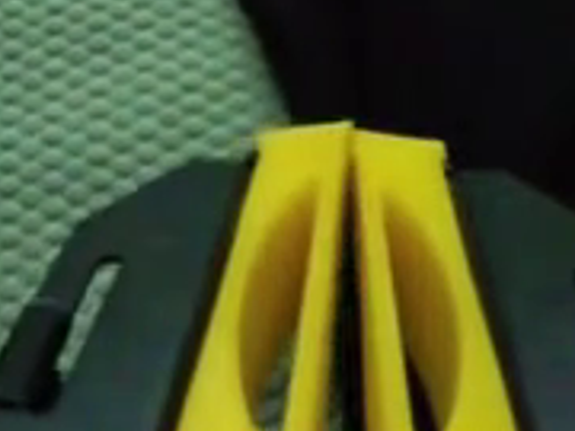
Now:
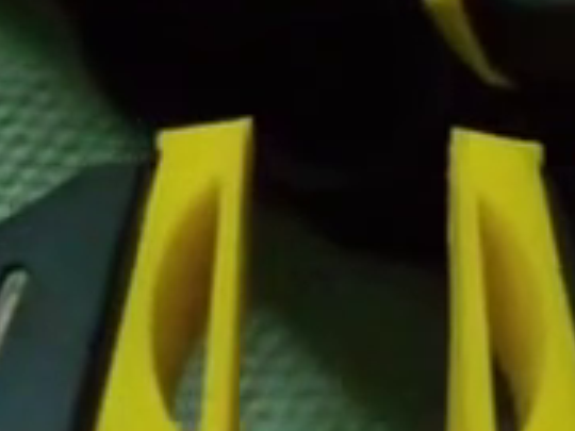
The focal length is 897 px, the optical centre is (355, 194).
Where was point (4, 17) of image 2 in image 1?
[277, 68]
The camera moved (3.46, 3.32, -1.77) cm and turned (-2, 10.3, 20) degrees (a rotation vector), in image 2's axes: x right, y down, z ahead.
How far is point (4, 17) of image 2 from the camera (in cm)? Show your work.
Same point in image 1: (277, 68)
Lens distortion: too large to triangulate
Depth by eye ≈ 32.1 cm
